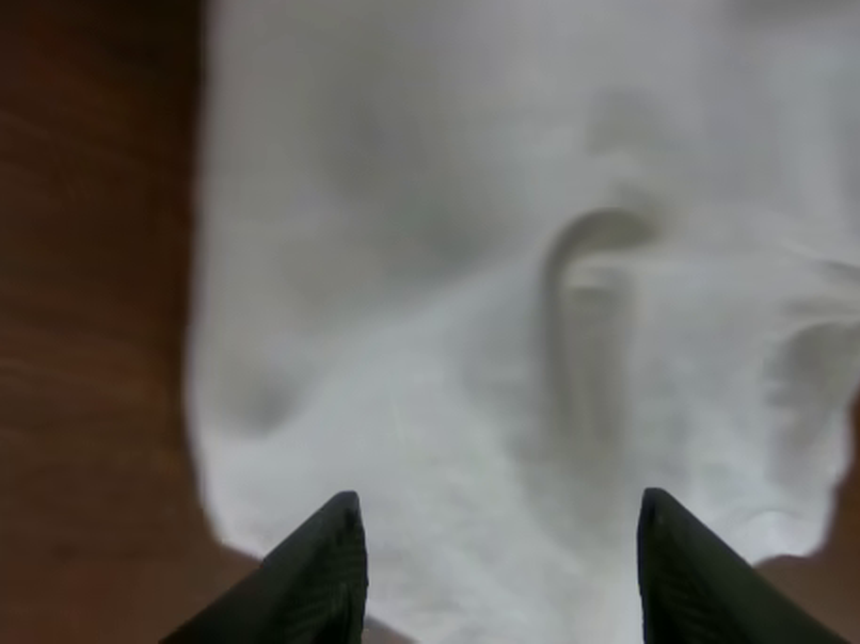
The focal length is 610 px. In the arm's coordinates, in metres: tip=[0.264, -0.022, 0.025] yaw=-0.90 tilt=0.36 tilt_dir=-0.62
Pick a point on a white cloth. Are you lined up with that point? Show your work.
White cloth: at (832, 119)
Spot straight below the gripper: (439, 403)
Gap right in the picture ≈ 0.095 m
Gap up in the picture ≈ 0.057 m
Picture right, in the arm's axes = (cos(yaw), sin(yaw)) = (cos(-0.90), sin(-0.90)) = (0.622, -0.783)
Picture up, in the arm's axes = (-sin(yaw), cos(yaw)) = (0.783, 0.622)
Move = gap right × picture right + gap up × picture up = 0.095 × (0.622, -0.783) + 0.057 × (0.783, 0.622) = (0.104, -0.039) m
Target = tip + move = (0.264, -0.022) + (0.104, -0.039) = (0.368, -0.061) m
Distance to move = √(0.104² + (-0.039)²) = 0.111 m
Lined up (within 0.02 m)? 0.111 ≥ 0.02, so no
